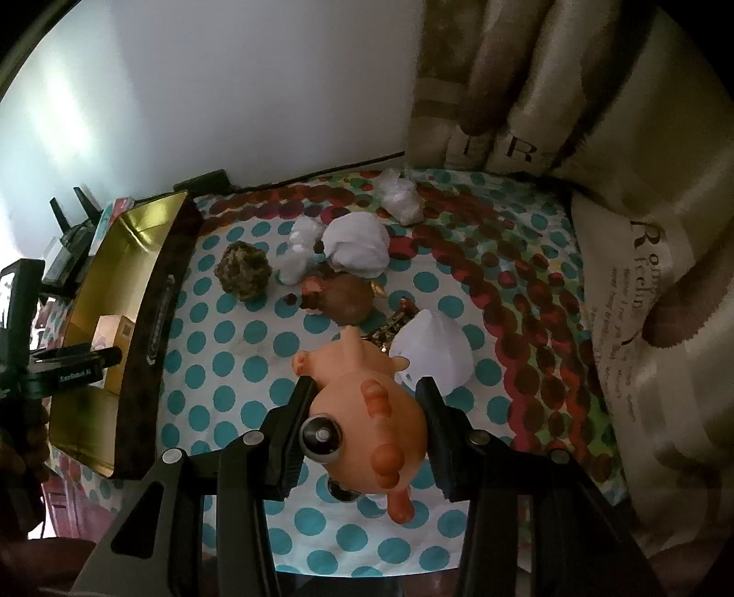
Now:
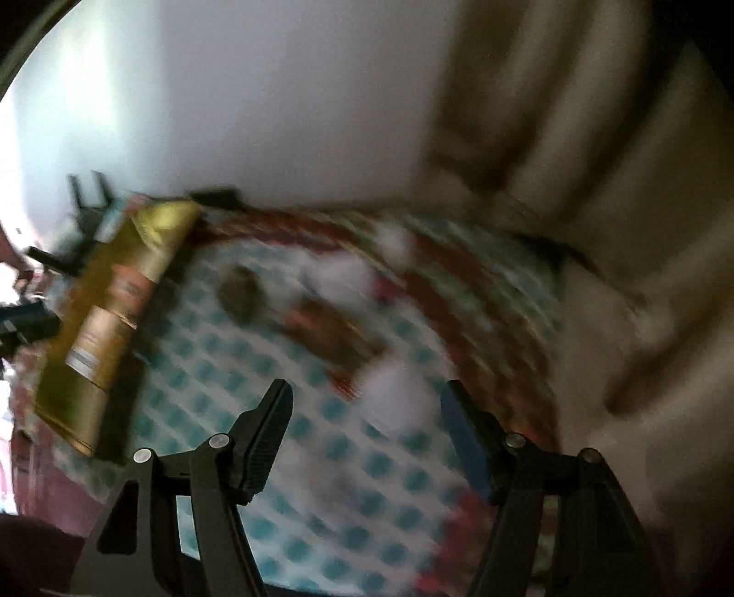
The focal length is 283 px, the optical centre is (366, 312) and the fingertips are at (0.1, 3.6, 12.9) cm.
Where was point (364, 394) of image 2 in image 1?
[397, 354]
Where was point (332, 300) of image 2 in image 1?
[344, 262]
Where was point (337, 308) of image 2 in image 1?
[352, 270]
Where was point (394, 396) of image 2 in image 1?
[428, 352]
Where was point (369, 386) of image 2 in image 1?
[401, 344]
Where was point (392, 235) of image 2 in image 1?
[395, 190]
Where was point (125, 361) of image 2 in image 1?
[138, 372]
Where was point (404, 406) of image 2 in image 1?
[442, 361]
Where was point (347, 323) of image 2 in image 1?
[365, 283]
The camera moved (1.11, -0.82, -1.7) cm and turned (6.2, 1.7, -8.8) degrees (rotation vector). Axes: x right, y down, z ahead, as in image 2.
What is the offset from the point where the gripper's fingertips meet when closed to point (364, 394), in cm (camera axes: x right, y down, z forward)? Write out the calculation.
In image 1: (397, 354)
Lens distortion: small
Without the rotation = (397, 354) rotated by (-6.2, -1.7, 8.8) degrees = (380, 389)
Disparity in x = 380 - 364 = 16 px
Pixels from centre = 380 - 366 = 14 px
Depth = (focal length * move right - pixels from centre * move ahead) / disparity = (283 * 1.11 - 14 * (-1.7)) / 16 = (314.13 - (-23.8)) / 16 = 337.93 / 16 = 21.1 cm
Right of the camera ≈ -0.1 cm
Down from the camera ≈ 6.3 cm
Offset = (right, down, depth) - fingertips = (-0.1, 6.3, 21.1) - (0.1, 3.6, 12.9) = (-0.2, 2.7, 8.2) cm
Would closing now pinch that exact spot? no
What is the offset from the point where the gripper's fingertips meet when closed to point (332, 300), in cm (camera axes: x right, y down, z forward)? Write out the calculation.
In image 1: (344, 262)
Lens distortion: small
Without the rotation = (344, 262) rotated by (-6.2, -1.7, 8.8) degrees = (341, 290)
Disparity in y = 290 - 300 = -10 px
Pixels from centre = 290 - 312 = -22 px
Depth = (focal length * move down - pixels from centre * move ahead) / disparity = (283 * (-0.82) - (-22) * (-1.7)) / (-10) = (-232.06 - 37.4) / (-10) = -269.46 / (-10) = 26.9 cm
Right of the camera = (x - centre x) * depth / focal length = (332 - 366) * 26.9 / 283 = -3.2 cm
Down from the camera = (y - centre y) * depth / focal length = (300 - 312) * 26.9 / 283 = -1.1 cm
Offset = (right, down, depth) - fingertips = (-3.2, -1.1, 26.9) - (0.1, 3.6, 12.9) = (-3.3, -4.7, 14.0) cm
Would closing now pinch that exact spot? no
